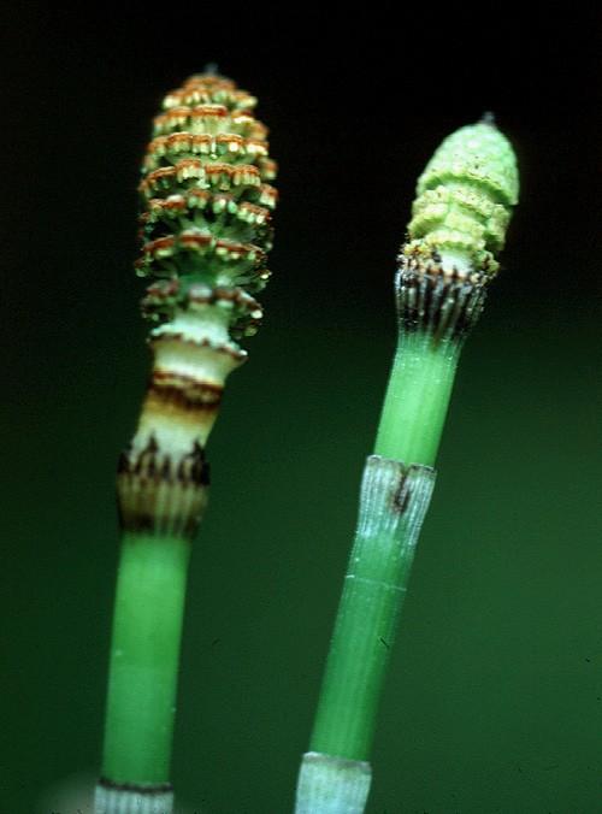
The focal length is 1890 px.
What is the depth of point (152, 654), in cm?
15.8
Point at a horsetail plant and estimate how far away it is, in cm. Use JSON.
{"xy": [406, 444], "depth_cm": 16.8}
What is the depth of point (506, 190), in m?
0.168
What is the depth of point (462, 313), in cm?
17.0
